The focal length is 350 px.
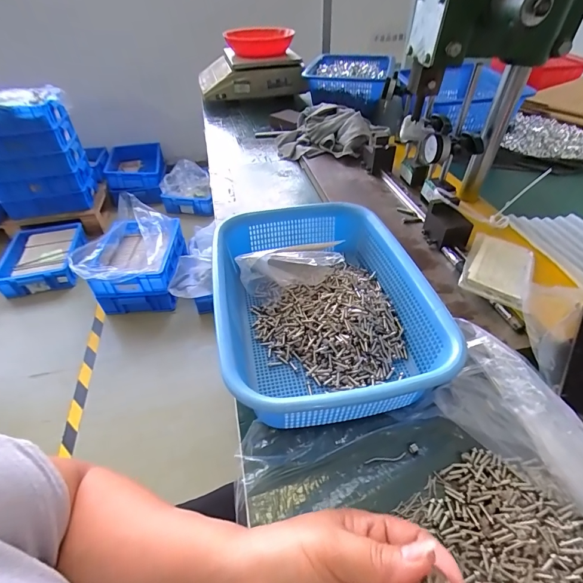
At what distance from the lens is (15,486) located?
0.23 m

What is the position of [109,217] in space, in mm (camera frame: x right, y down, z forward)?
(-1169, -474, 2274)

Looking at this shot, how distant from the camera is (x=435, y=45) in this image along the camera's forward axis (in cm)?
40.3

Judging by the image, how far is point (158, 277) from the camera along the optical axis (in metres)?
1.45

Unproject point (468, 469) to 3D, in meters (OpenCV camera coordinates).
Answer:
(0.144, 0.145, 0.289)

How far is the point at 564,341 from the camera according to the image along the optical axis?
357 millimetres

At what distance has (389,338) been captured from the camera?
0.38 metres

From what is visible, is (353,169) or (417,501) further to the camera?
(353,169)

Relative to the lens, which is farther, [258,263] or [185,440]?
[185,440]

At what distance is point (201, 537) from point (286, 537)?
0.06 metres

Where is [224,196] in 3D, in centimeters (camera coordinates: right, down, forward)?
(-12.6, -17.9, 66.8)

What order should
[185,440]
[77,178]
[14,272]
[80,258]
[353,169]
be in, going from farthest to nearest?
[77,178]
[14,272]
[80,258]
[185,440]
[353,169]

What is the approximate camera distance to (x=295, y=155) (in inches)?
30.16

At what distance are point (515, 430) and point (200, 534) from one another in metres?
0.27

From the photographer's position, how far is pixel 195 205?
2162 mm

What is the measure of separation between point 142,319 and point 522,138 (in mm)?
1470

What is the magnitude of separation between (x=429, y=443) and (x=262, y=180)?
21.98 inches

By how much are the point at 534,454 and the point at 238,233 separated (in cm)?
38.7

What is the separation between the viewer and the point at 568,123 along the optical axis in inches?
31.07

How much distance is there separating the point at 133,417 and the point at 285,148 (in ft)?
3.20

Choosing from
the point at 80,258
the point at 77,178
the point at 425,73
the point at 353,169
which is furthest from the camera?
the point at 77,178

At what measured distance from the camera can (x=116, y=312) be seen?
5.071 ft
